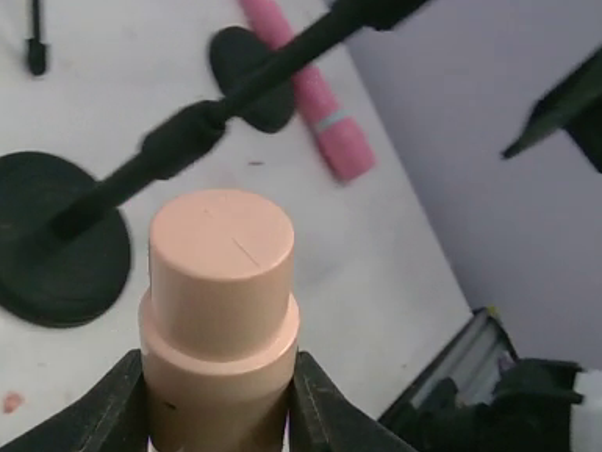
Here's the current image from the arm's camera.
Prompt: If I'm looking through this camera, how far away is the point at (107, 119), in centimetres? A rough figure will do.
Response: 44 centimetres

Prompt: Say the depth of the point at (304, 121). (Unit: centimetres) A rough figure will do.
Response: 67 centimetres

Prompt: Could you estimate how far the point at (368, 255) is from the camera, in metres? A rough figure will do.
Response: 0.66 metres

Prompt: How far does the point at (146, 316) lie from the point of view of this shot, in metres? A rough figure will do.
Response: 0.11 metres

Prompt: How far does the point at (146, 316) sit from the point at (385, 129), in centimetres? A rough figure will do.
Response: 79 centimetres

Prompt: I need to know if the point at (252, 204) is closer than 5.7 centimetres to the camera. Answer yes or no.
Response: no

